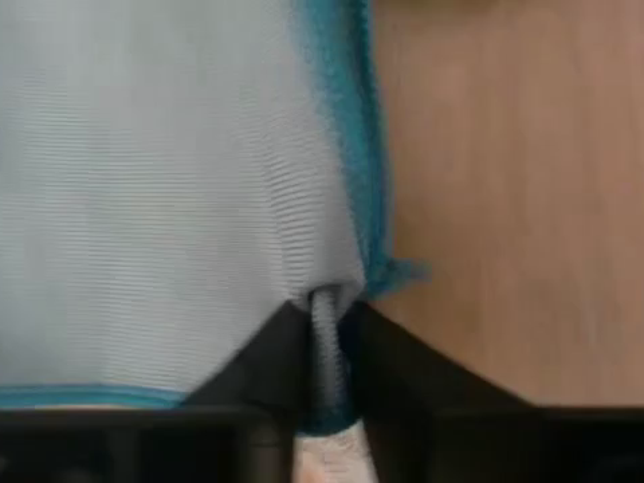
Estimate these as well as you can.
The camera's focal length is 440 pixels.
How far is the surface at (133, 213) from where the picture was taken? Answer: approximately 0.125 meters
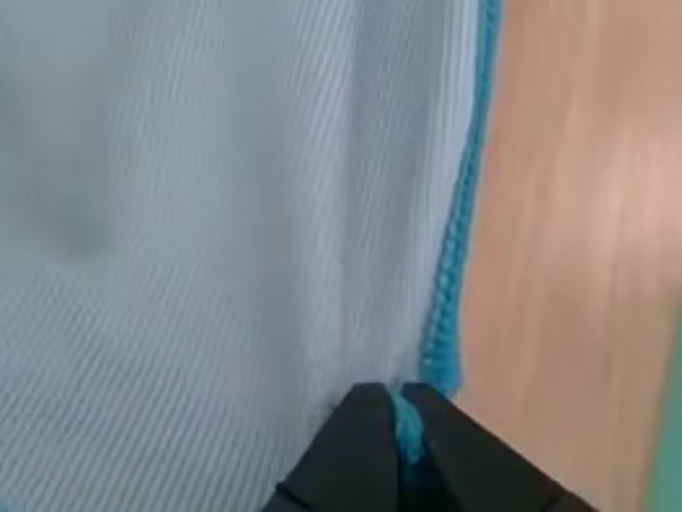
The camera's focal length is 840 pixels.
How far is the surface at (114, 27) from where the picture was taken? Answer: approximately 0.157 meters
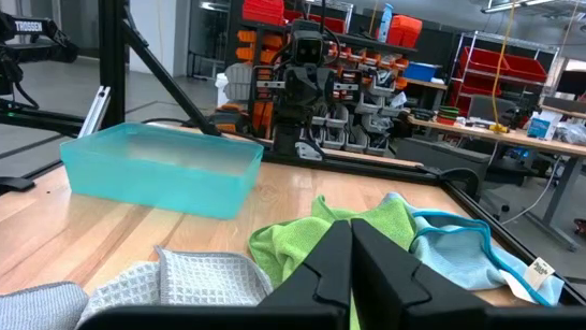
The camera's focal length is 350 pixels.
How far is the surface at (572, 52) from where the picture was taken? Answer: approximately 4.458 meters
